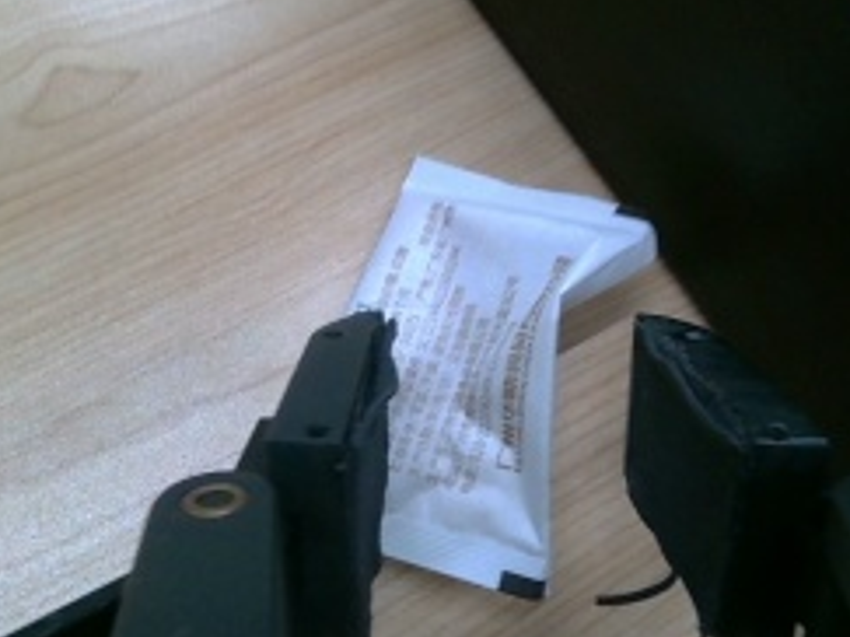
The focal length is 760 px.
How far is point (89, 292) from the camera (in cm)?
12.3
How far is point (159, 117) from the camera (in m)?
0.14
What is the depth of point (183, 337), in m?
0.12
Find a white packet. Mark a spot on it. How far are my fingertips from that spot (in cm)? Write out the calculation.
Where the fingertips would meet: pixel (509, 386), depth ≈ 11.4 cm
White packet: pixel (498, 253), depth ≈ 12.4 cm
Ahead = object depth - fingertip depth = 12.4 - 11.4 = 1.0 cm
Right of the fingertips ≈ -0.1 cm
Down from the fingertips ≈ -2.1 cm
Distance = sqrt(ahead^2 + right^2 + down^2) = sqrt(1.0^2 + (-0.1)^2 + (-2.1)^2) = 2.3 cm
